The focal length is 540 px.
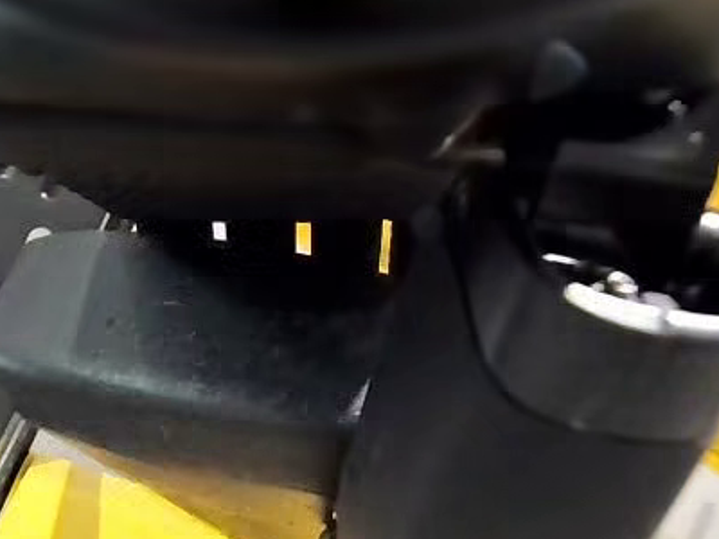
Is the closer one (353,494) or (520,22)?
(520,22)

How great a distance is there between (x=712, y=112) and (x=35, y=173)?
78 millimetres

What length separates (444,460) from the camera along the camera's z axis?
6.1cm

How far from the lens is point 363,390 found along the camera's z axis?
0.072m

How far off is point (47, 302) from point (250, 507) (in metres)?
0.053

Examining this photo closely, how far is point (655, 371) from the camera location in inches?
2.15

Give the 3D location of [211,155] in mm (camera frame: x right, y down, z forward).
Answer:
(-17, -13, 61)

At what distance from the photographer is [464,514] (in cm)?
6.2

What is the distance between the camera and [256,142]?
5.8cm

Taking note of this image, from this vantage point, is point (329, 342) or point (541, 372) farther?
point (329, 342)

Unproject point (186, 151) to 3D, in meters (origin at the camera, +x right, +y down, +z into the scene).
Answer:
(-0.020, -0.013, 0.061)

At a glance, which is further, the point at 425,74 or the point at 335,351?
the point at 335,351

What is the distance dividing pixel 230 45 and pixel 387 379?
41 millimetres

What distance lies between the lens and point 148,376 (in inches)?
3.01

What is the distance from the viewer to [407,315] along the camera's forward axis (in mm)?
66

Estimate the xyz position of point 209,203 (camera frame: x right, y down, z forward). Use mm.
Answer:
(-21, -9, 76)

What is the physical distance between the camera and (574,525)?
0.062m

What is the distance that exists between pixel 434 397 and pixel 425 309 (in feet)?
0.034

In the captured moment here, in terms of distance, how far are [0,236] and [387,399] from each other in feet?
0.585

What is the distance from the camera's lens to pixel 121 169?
0.067m
